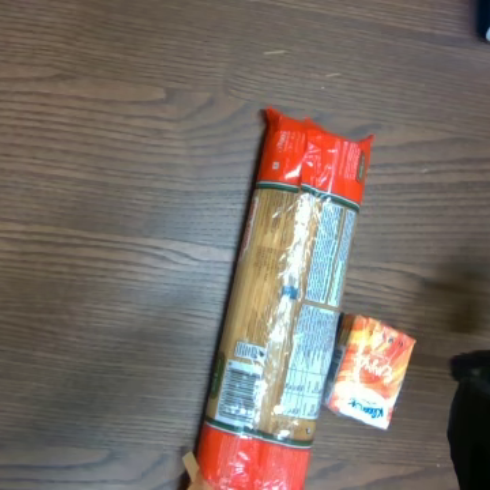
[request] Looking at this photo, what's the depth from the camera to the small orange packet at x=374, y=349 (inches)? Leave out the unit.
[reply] 13.1
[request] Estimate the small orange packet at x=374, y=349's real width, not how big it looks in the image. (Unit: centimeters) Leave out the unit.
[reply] 5.5
